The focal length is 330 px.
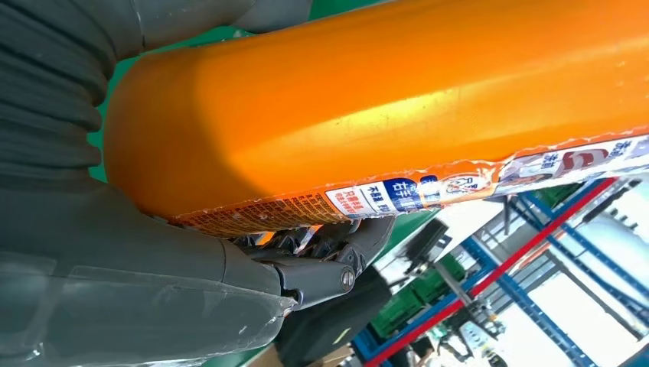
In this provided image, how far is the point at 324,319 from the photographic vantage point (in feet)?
2.011
